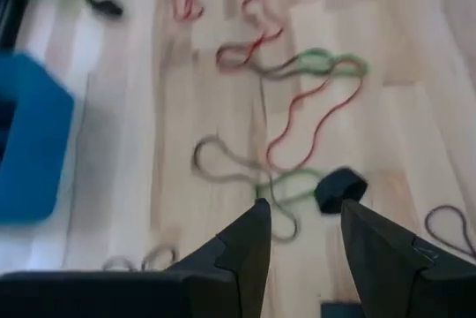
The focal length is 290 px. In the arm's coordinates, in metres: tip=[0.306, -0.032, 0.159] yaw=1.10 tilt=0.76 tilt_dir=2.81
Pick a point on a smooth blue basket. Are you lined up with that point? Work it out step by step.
Smooth blue basket: at (34, 102)
Going straight down, the gripper lands at: (316, 254)
Gap right in the picture ≈ -0.290 m
Gap up in the picture ≈ 0.152 m
Picture right, in the arm's axes = (cos(yaw), sin(yaw)) = (cos(1.10), sin(1.10)) = (0.454, 0.891)
Picture up, in the arm's axes = (-sin(yaw), cos(yaw)) = (-0.891, 0.454)
Move = gap right · picture right + gap up · picture up = -0.290 · (0.454, 0.891) + 0.152 · (-0.891, 0.454) = (-0.267, -0.189) m
Target = tip + move = (0.306, -0.032) + (-0.267, -0.189) = (0.039, -0.221) m
Distance to move = √((-0.267)² + (-0.189)²) = 0.327 m
Lined up (within 0.02 m)? 0.327 ≥ 0.02, so no
